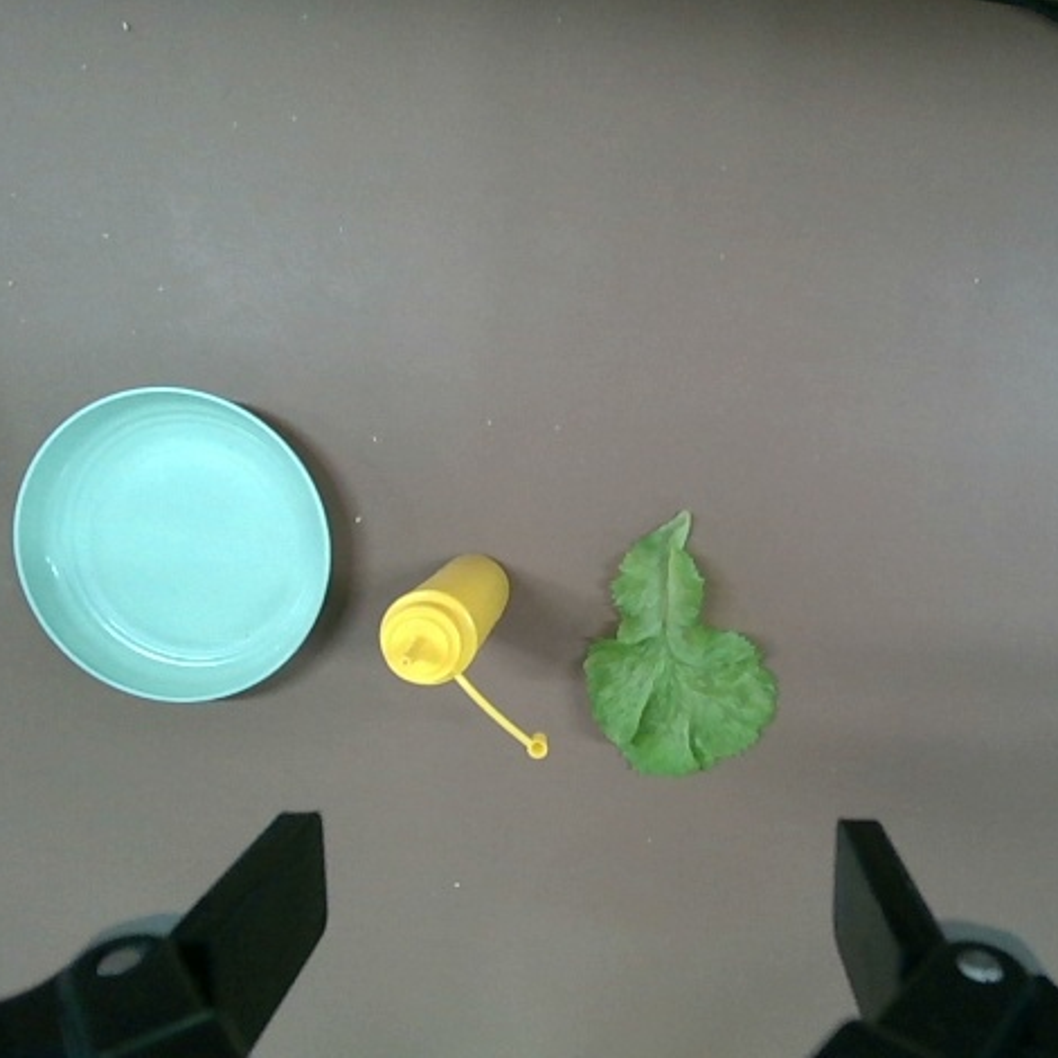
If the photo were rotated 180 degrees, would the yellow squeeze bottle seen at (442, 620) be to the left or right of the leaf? Right.
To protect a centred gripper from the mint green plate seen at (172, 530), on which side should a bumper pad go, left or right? Left.
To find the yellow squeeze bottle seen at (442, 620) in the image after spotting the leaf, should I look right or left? Left.
